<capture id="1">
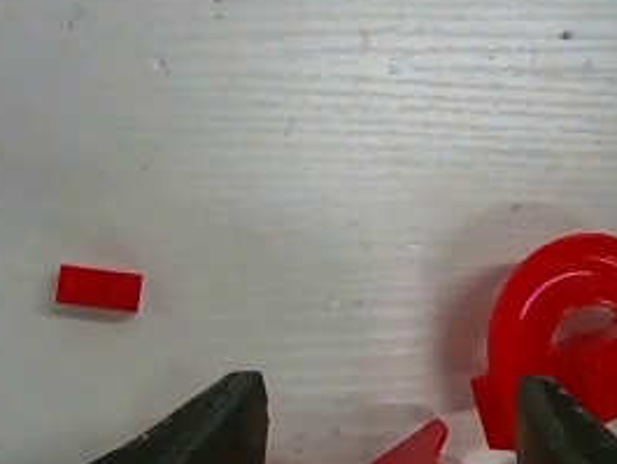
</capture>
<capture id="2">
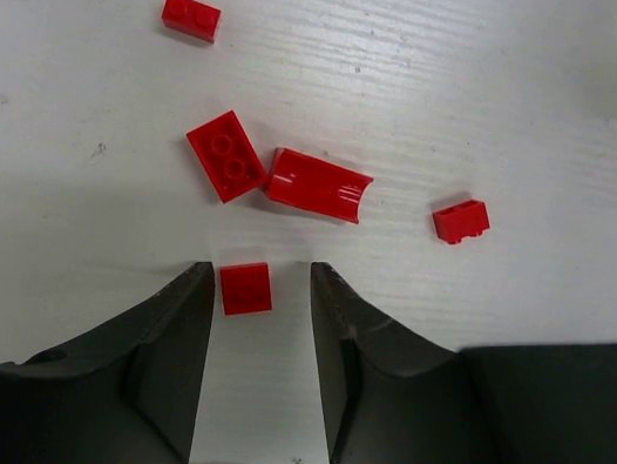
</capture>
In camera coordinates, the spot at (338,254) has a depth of 15.8 centimetres.
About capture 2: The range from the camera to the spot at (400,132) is 15.4 centimetres.
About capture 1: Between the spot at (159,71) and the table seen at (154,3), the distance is 1.4 centimetres.
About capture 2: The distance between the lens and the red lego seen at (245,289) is 15.2 centimetres.
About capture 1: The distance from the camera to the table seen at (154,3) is 20.0 centimetres.
